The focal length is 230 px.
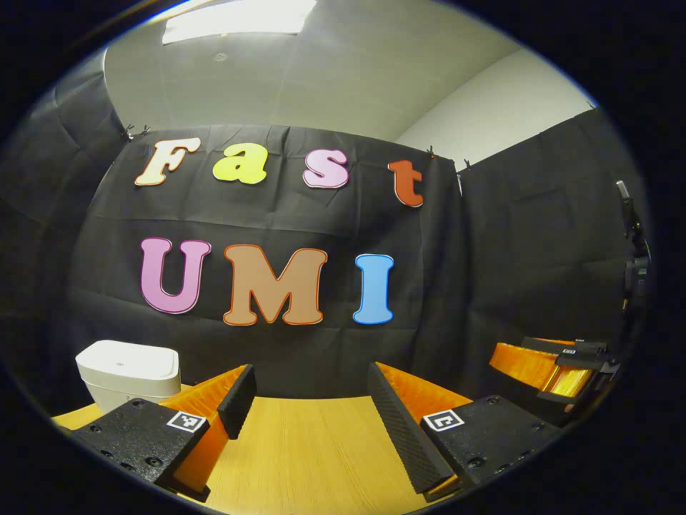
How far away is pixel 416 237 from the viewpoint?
2.747ft

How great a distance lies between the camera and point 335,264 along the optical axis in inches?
29.75

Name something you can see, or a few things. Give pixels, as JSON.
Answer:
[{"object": "bin", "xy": [128, 375]}, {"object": "table", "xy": [293, 443]}]

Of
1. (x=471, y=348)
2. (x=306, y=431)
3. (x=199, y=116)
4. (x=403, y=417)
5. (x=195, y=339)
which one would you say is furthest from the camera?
(x=199, y=116)

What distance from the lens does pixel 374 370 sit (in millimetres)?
133

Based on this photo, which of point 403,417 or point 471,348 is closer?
point 403,417

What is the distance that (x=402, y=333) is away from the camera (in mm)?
762

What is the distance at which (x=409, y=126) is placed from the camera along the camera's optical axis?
169.9 cm

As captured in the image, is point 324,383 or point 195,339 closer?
point 195,339

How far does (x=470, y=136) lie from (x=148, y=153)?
1.673 m

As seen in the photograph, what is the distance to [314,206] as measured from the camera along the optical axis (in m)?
0.776

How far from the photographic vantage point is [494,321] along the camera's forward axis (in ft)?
2.100

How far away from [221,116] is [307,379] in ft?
7.948

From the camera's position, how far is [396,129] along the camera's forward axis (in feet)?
5.743

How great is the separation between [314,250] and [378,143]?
0.642m

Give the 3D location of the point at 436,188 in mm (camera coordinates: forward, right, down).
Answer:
(849, 396, -323)

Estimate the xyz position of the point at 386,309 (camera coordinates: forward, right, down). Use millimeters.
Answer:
(764, 157, 204)

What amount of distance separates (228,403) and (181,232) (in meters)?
0.776
